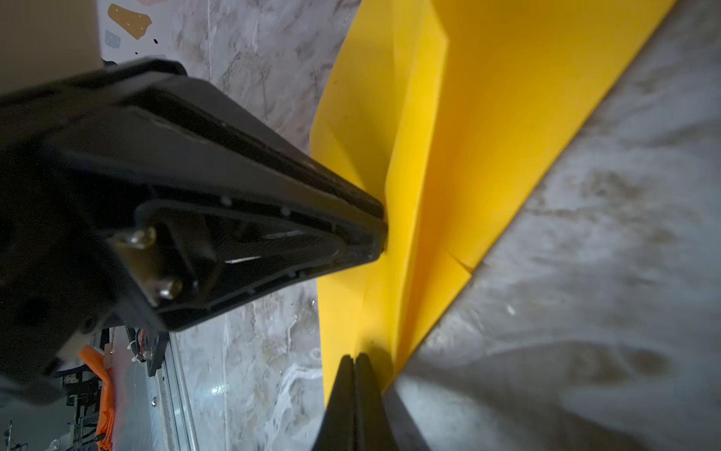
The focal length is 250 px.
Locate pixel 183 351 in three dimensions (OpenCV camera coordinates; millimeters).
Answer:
(-173, 120, 254)

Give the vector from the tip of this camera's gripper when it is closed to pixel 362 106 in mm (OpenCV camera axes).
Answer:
(4, -96, 11)

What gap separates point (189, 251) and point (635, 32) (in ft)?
0.393

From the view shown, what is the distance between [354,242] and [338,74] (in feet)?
0.255

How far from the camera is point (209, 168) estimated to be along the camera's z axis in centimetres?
6.2

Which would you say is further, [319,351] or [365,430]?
[319,351]

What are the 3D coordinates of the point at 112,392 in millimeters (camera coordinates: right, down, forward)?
(-560, 364, 580)

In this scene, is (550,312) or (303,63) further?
(303,63)

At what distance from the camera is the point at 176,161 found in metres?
0.059

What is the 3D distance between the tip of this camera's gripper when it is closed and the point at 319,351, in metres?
0.026

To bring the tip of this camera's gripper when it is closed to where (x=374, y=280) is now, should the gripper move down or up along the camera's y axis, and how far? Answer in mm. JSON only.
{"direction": "up", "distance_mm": 30}

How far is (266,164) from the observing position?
0.080 meters

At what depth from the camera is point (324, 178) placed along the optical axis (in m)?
0.083

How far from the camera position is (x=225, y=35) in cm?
23.0

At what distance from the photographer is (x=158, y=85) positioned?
74mm

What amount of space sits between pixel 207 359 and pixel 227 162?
207 millimetres

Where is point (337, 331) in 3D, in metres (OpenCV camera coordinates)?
(-0.008, 0.043, 0.107)

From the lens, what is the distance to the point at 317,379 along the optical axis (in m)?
0.115

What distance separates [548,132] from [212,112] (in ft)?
0.301

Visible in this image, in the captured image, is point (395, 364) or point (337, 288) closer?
point (395, 364)

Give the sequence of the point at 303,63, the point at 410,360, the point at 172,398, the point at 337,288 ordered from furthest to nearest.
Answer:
the point at 172,398 → the point at 303,63 → the point at 337,288 → the point at 410,360

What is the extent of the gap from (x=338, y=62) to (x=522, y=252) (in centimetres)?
10.5

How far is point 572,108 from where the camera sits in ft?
0.192

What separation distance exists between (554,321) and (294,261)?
7.4 cm

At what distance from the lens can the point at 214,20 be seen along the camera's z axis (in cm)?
25.2

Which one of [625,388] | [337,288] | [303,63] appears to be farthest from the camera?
[303,63]

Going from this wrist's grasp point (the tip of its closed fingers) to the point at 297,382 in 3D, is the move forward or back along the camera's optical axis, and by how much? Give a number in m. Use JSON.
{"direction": "forward", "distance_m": 0.031}
